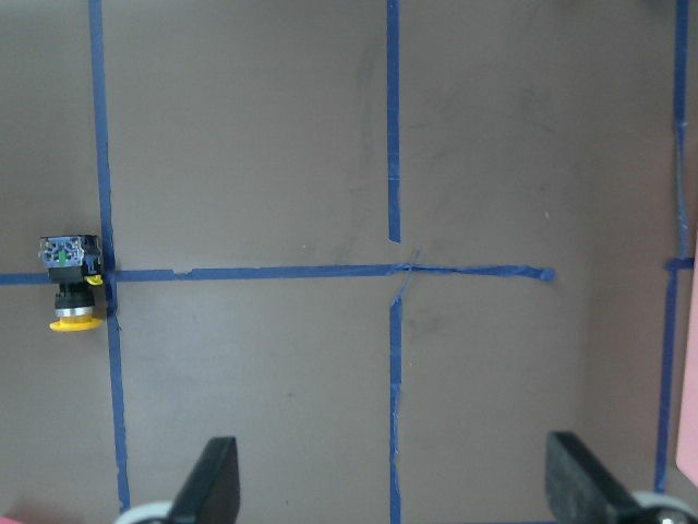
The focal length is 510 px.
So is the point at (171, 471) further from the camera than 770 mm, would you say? No
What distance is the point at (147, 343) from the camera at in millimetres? Relative to the camera, the point at (147, 343) sits at a depth of 438 mm.
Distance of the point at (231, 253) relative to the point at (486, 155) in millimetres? Measured in 3D, the distance from the point at (486, 155) to the point at (231, 253) is 228 mm.
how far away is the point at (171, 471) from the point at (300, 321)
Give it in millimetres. The point at (171, 471) lies at a distance from the point at (300, 321) of about 178 mm.
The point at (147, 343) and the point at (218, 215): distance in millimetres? The segment joining the point at (147, 343) and the point at (218, 215) has a length of 127 mm.
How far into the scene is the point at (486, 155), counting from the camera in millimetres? The distance from the camera to the point at (486, 155) is 419 mm.
